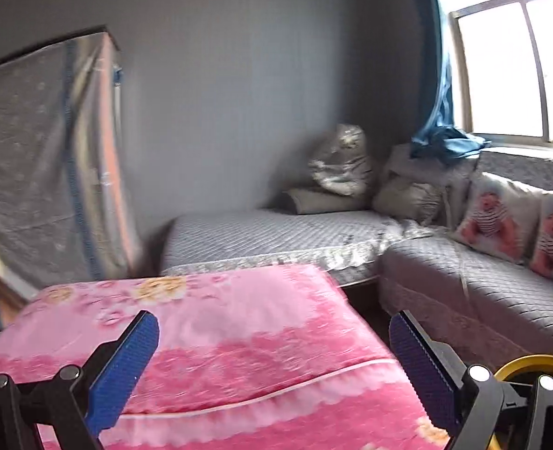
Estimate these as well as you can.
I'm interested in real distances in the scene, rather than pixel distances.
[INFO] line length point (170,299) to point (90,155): 1049 mm
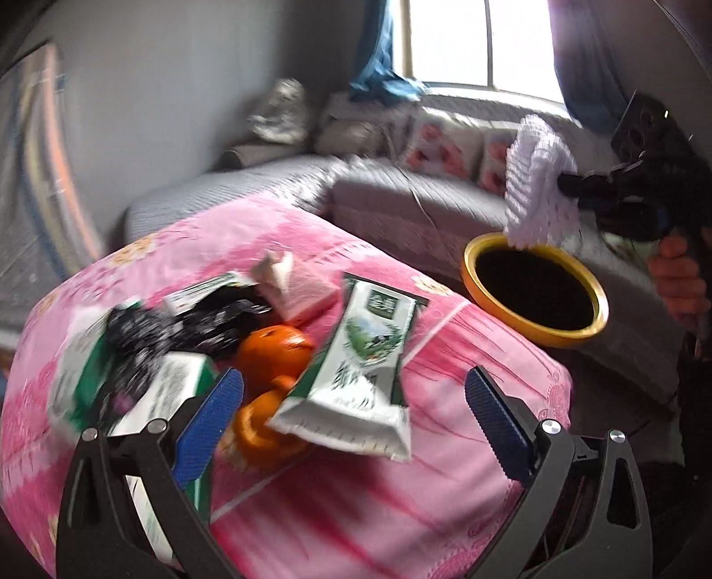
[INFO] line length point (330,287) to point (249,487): 196 mm
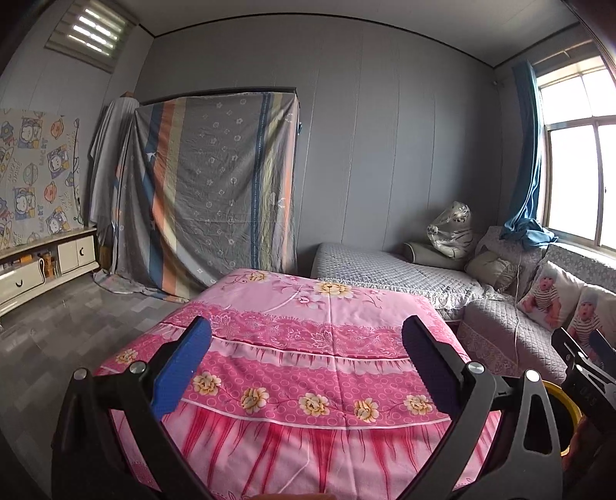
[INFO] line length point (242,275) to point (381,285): 741 mm
